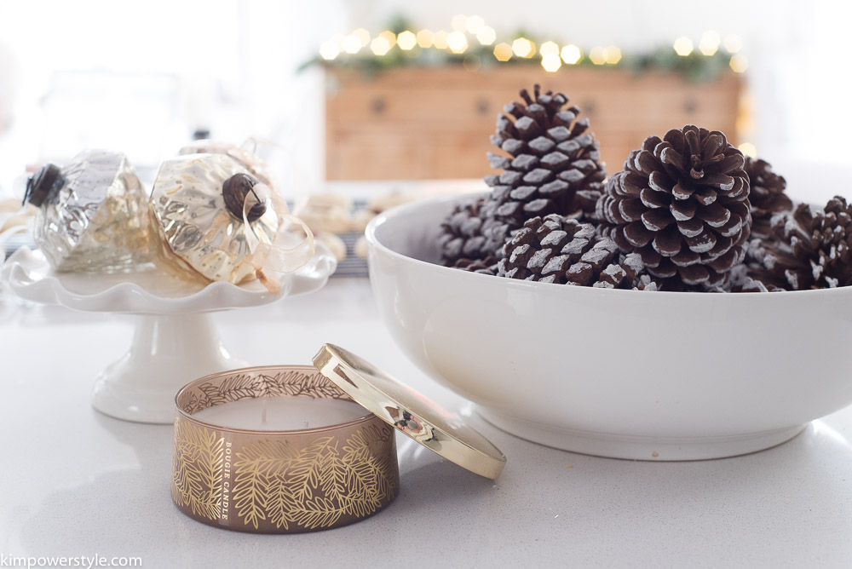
Prompt: How much jaw opening does the pine cone at (682,206) require?
Response: about 3.3 inches

Prompt: Work out how long the gold candle lid is.
Response: about 4.4 inches

Prompt: closer to camera: the string of fairy lights or the gold candle lid?
Response: the gold candle lid

Prompt: Can you tell how far the pine cone at (682,206) is from the camera?
Response: about 26.4 inches

